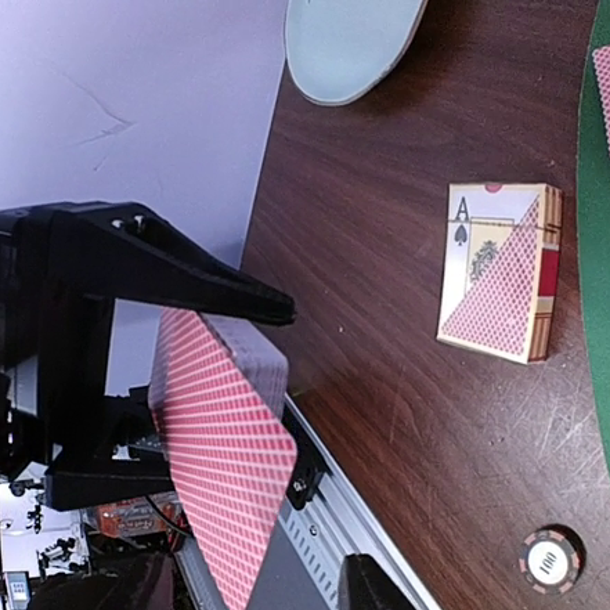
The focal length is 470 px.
If you scanned the image starting at its right edge, which would you reach last, the red-backed card at pixel <230, 448> or the smaller chip at pixel <552, 553>?
The red-backed card
If the photo were cut along a vertical line running between the red-backed card at pixel <230, 448> and the smaller chip at pixel <552, 553>, which piece would hold the smaller chip at pixel <552, 553>, the right or left one?
Right
